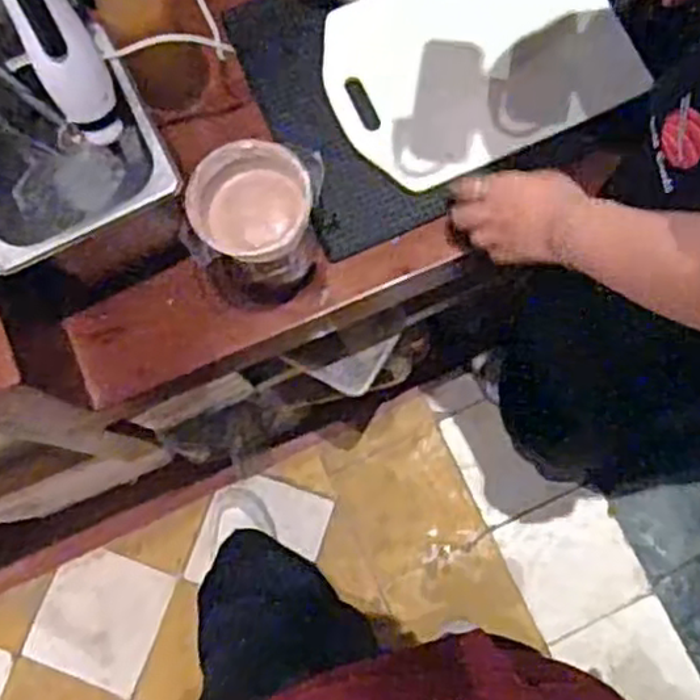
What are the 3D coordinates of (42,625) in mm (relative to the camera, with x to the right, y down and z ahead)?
(-509, 458, 1459)

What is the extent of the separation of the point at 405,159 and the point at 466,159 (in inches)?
2.34

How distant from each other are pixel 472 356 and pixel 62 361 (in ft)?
2.639

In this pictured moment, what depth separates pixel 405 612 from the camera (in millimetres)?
1425

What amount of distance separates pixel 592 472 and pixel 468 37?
84.6 cm

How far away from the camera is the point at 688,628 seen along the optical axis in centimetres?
137.1

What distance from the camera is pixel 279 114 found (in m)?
0.836

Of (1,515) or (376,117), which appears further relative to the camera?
(1,515)

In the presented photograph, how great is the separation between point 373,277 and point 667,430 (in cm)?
83.0

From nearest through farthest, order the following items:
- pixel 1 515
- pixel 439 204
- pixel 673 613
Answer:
pixel 439 204, pixel 1 515, pixel 673 613

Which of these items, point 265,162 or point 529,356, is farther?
point 529,356

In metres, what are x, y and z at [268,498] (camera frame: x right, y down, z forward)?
(-0.135, 0.248, 1.442)

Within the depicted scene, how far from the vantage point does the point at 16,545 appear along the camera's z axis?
145.2 centimetres

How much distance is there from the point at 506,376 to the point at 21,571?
0.875 metres

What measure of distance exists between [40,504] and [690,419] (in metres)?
1.046

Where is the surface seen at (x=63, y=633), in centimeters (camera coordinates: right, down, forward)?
(-47.5, 47.2, 145.8)

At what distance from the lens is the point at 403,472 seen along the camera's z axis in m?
1.459

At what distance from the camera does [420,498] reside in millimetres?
1454

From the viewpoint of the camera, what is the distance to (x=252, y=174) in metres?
0.692

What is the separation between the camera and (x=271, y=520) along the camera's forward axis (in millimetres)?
1439

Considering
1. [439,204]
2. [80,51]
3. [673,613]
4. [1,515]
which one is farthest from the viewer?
[673,613]

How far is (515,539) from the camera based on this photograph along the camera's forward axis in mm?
1432

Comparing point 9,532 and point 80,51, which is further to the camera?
point 9,532
